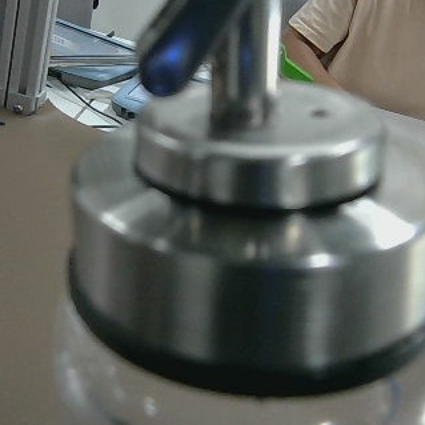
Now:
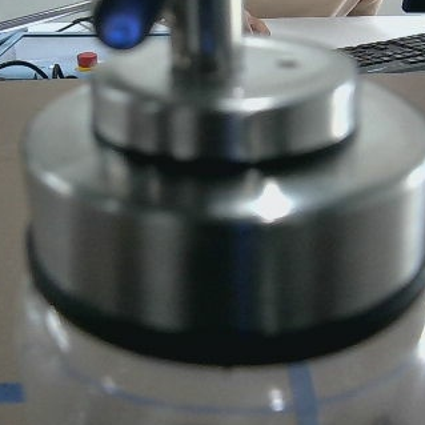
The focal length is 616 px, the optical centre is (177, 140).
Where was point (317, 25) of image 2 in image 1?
[423, 129]
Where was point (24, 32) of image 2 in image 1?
hidden
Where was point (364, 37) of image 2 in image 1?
out of view
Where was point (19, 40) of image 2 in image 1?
hidden
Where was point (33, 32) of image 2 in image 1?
hidden
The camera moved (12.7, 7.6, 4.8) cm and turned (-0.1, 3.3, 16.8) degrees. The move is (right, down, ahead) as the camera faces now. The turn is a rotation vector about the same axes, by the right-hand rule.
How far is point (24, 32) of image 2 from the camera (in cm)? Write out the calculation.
Match in image 1: hidden, so can't triangulate
Depth by eye ≈ 108.9 cm
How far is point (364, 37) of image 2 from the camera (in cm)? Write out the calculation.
Match in image 1: out of view, so can't triangulate
Depth by eye ≈ 111.7 cm
